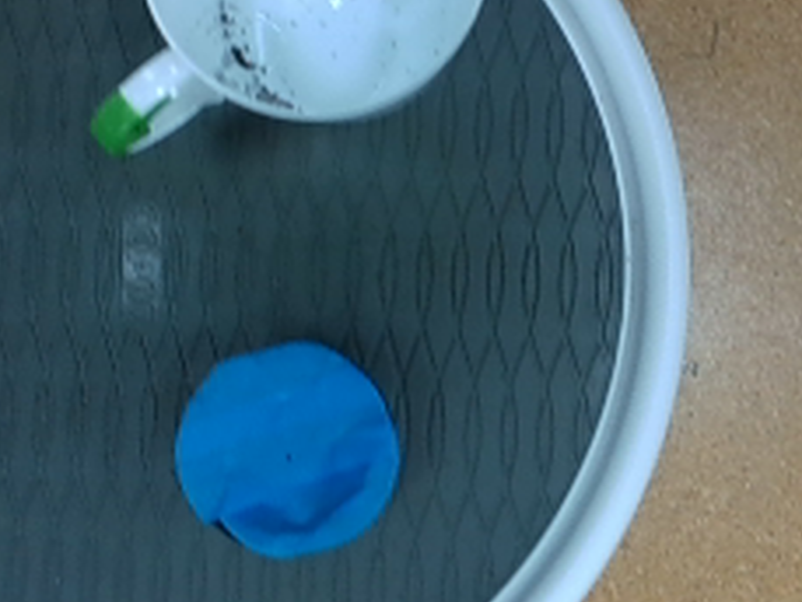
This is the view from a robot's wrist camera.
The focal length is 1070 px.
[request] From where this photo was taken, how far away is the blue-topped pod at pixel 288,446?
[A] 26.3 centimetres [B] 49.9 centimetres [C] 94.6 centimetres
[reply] [A]
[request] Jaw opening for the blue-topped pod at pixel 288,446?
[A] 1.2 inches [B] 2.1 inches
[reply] [B]
